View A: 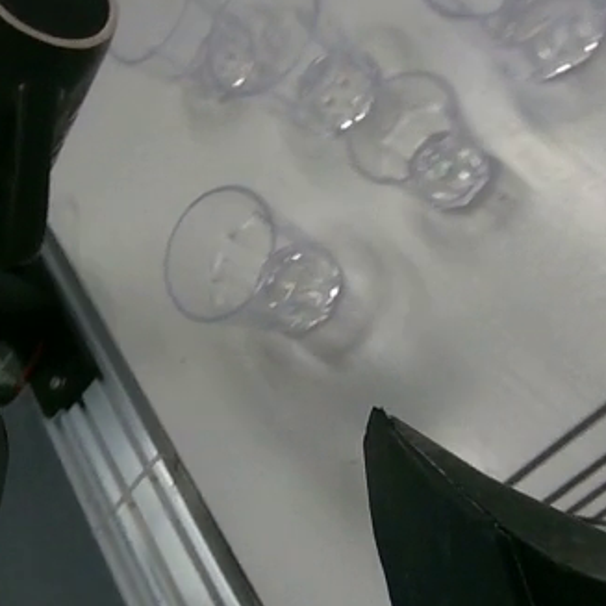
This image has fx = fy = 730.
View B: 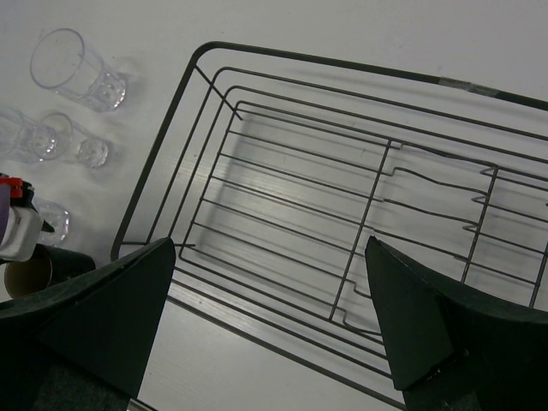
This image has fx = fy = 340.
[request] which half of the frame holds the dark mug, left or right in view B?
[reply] Left
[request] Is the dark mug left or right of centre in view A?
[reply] Left
